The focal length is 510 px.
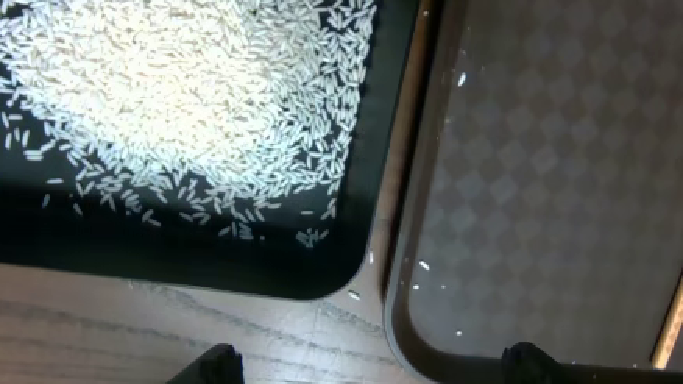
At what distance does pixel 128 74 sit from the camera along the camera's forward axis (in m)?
0.217

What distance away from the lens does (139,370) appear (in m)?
0.252

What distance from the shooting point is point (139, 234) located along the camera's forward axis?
9.18 inches

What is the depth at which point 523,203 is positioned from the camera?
0.250 metres

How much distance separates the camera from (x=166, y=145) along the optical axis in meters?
0.226

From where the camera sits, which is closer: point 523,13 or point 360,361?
point 523,13

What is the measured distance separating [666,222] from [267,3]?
23.1cm

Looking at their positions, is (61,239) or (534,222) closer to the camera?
(61,239)

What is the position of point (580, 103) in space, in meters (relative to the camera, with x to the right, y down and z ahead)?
(0.117, -0.043, 0.241)

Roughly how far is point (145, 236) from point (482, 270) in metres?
0.163

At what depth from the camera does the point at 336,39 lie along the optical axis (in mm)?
223

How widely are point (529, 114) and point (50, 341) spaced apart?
251 mm

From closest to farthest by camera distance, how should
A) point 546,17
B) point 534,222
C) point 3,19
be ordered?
point 3,19 → point 546,17 → point 534,222

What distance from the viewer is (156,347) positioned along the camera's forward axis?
9.82 inches

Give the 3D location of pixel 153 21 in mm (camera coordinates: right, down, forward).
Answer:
(-77, -71, 213)

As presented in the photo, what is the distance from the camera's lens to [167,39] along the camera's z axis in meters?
0.215

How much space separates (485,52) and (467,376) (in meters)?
0.165

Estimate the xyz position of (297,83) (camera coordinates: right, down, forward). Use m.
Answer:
(-0.019, -0.048, 0.225)

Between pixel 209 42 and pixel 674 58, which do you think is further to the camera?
pixel 674 58

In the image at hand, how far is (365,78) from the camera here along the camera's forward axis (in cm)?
22.8

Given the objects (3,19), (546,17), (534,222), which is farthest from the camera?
(534,222)

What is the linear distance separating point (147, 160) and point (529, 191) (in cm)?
18.1

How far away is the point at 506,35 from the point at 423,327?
149mm
